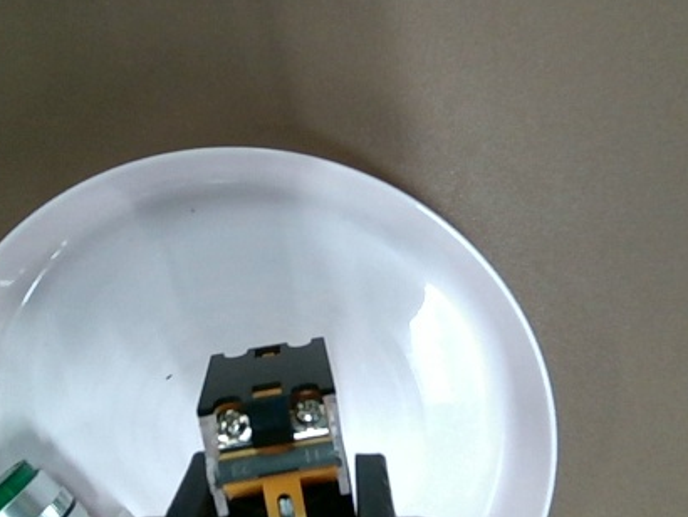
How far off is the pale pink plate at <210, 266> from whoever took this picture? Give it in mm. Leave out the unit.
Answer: 195
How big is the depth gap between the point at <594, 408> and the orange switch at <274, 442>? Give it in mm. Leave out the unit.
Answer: 83
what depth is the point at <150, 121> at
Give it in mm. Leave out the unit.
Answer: 189
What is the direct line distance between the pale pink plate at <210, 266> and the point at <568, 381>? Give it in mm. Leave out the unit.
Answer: 119
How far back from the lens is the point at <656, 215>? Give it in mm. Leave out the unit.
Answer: 199
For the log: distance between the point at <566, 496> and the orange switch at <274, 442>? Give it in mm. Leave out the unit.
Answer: 132
